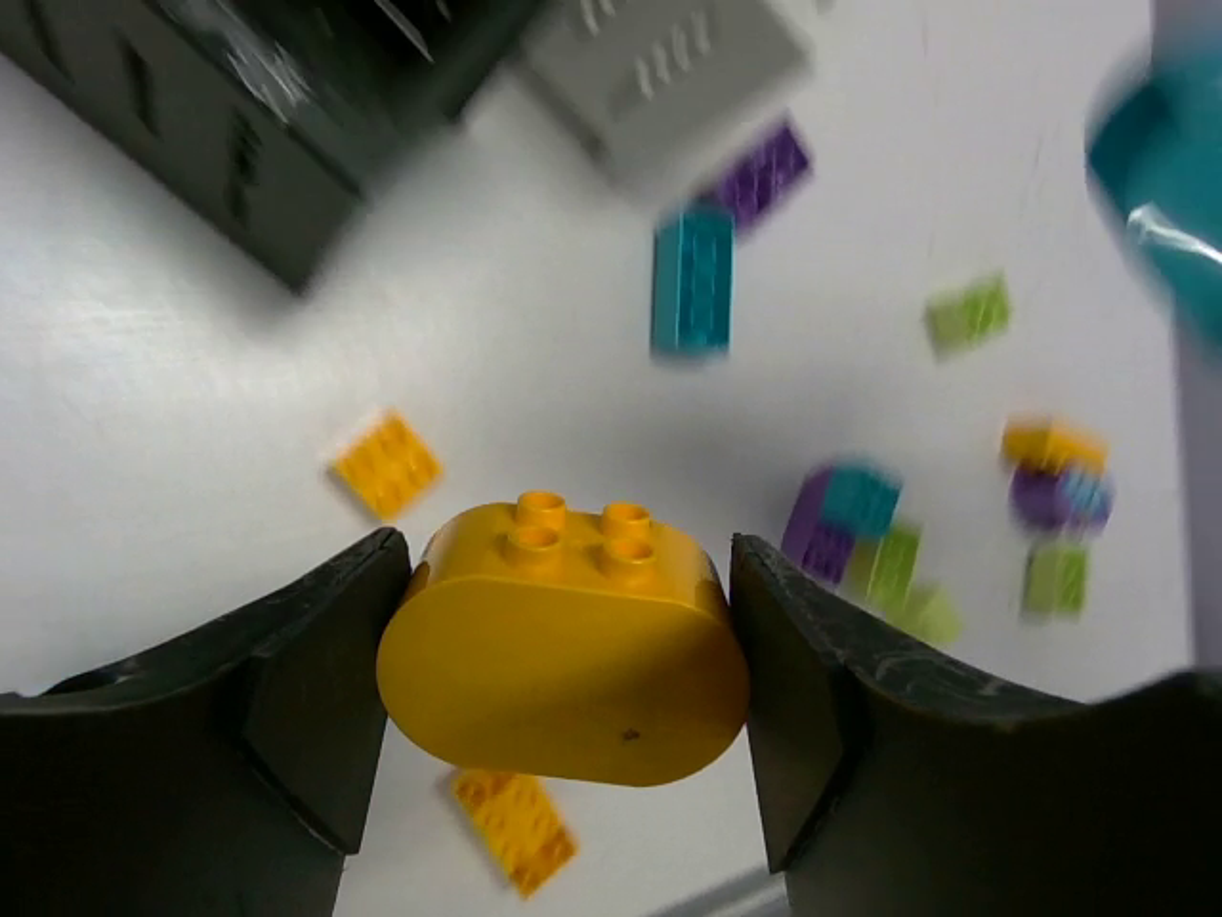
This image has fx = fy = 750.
the yellow-orange rounded lego at (558, 644) grip opening	5.6 centimetres
